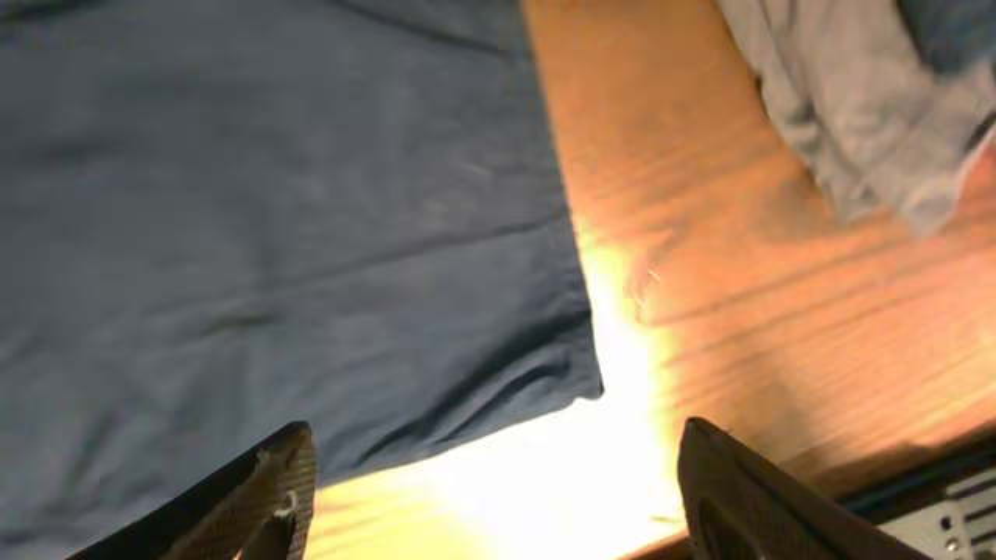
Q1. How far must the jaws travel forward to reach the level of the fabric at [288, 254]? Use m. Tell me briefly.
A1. 0.162 m from the fingertips.

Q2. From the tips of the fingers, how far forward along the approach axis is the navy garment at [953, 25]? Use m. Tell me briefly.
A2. Roughly 0.145 m ahead of the tips.

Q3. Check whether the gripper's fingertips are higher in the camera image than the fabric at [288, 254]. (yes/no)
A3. No.

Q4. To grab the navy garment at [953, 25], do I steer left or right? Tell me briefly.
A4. Right, no doubt.

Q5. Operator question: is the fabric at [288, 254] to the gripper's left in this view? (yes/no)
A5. Yes.

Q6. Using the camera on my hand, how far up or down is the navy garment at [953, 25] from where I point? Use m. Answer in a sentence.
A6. I'd say 0.079 m up.

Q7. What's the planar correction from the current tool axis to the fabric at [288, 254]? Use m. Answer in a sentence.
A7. It's 0.103 m left and 0.023 m down in the gripper's frame.

